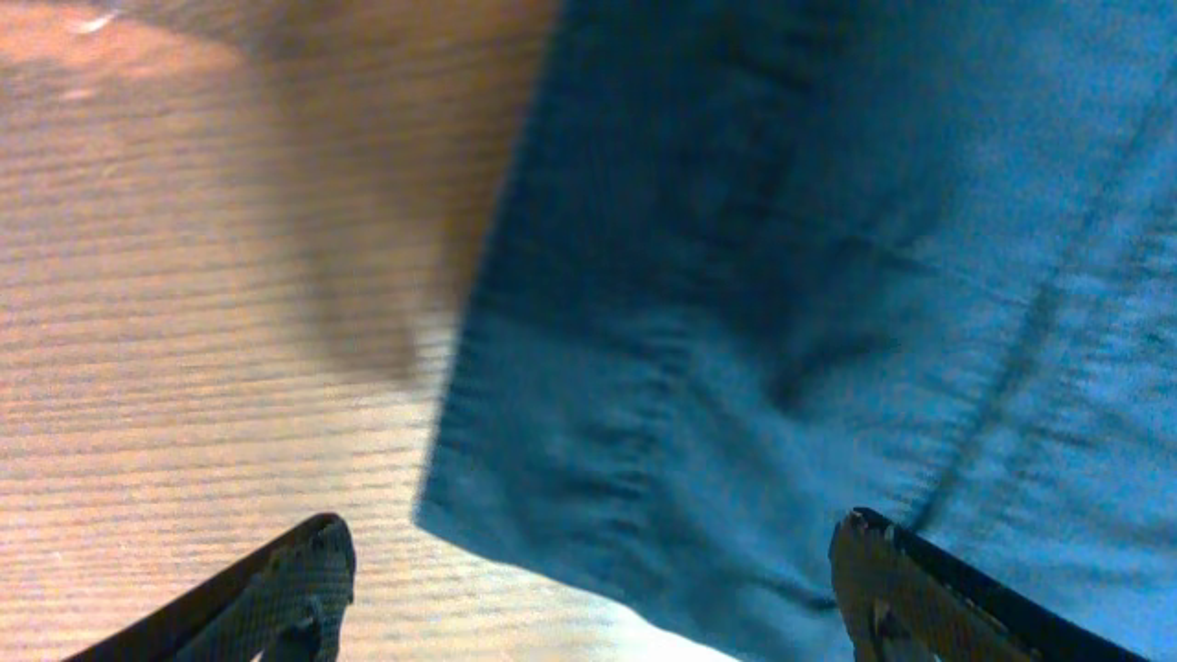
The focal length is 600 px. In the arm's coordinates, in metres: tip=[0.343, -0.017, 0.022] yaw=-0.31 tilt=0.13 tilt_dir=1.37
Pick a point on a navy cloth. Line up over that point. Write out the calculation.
Navy cloth: at (822, 311)
Spot straight below the gripper: (591, 445)
Offset right in the picture ≈ 0.044 m
Offset up in the picture ≈ 0.030 m
Picture right, in the arm's axes = (cos(yaw), sin(yaw)) = (cos(-0.31), sin(-0.31)) = (0.952, -0.305)
Picture up, in the arm's axes = (-sin(yaw), cos(yaw)) = (0.305, 0.952)
Move = offset right · picture right + offset up · picture up = 0.044 · (0.952, -0.305) + 0.030 · (0.305, 0.952) = (0.051, 0.015) m
New position = tip + move = (0.343, -0.017) + (0.051, 0.015) = (0.394, -0.002) m
Distance to move = √(0.051² + 0.015²) = 0.053 m
Lined up to begin with (within 0.02 m)? 0.053 ≥ 0.02, so no
